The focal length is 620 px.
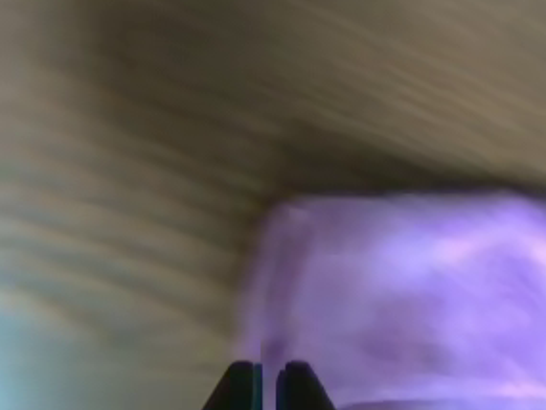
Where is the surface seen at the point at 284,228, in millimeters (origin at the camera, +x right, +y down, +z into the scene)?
(4, 9, 241)

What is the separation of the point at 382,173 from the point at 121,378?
5.03 inches

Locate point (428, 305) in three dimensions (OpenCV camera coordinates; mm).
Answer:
(63, 40, 255)

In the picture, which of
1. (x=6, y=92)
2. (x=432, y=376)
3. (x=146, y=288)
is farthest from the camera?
(x=432, y=376)

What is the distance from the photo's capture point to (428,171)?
0.26m

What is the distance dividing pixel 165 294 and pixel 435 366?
0.381 ft

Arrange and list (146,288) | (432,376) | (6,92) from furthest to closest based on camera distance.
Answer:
(432,376) → (146,288) → (6,92)

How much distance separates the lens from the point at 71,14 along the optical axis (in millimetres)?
207

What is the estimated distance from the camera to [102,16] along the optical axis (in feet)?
0.69

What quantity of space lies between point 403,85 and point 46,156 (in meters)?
0.14

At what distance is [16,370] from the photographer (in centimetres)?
21.0

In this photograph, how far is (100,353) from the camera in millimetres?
220

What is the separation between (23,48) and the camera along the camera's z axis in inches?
7.96

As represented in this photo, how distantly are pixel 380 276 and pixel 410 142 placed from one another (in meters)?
0.06

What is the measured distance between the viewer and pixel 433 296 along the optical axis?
25.5cm

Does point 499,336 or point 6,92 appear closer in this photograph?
point 6,92

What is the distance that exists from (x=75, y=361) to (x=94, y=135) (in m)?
0.08

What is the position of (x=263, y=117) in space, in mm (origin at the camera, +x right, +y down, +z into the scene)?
(-4, -33, 235)

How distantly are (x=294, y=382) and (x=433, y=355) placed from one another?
0.19m

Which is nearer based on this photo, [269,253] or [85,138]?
[85,138]

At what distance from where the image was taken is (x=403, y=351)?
0.25 metres

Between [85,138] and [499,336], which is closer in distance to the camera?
[85,138]

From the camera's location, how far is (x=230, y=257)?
23.5 centimetres
